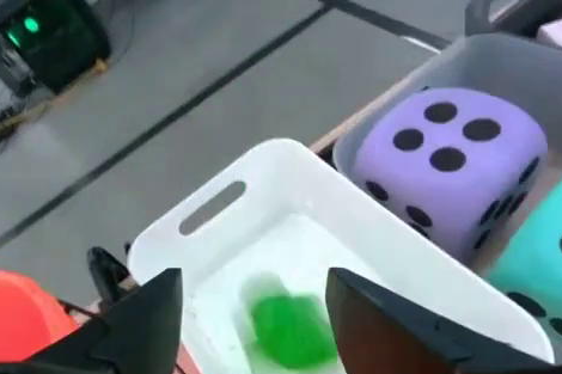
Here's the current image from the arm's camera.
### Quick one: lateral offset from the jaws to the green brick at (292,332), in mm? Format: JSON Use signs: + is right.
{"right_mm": 32}

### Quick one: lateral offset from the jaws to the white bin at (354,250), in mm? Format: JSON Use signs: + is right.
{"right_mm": 82}

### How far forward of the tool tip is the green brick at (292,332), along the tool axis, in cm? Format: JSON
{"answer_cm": 10.9}

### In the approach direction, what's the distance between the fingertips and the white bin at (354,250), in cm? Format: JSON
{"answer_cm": 15.7}

